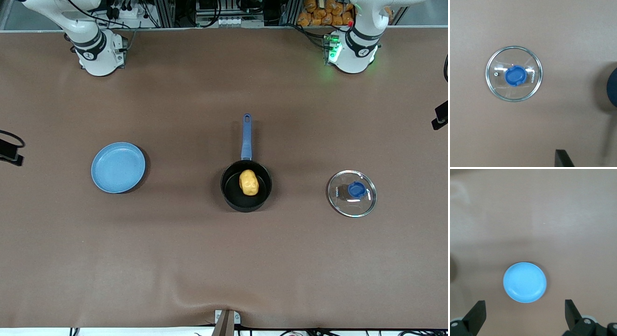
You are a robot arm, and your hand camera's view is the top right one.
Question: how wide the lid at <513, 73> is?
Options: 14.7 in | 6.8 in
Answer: 6.8 in

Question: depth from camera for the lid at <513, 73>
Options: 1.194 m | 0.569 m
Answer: 0.569 m

